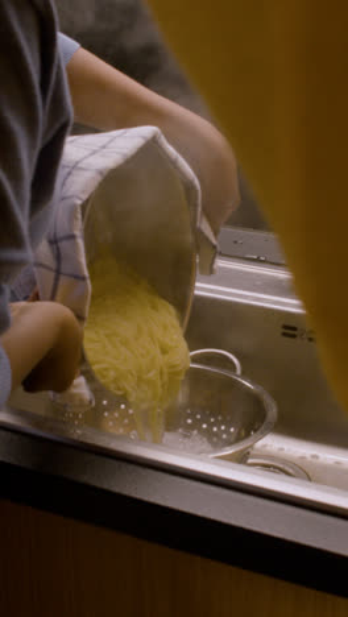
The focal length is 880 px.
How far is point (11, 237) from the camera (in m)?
0.67
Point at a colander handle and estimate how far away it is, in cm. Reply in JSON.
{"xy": [219, 355], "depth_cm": 117.8}
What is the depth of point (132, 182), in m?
0.98
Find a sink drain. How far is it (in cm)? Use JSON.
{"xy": [277, 466], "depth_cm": 112.1}
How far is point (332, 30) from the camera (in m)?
0.49
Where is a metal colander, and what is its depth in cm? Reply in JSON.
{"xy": [195, 410], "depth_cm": 114.1}
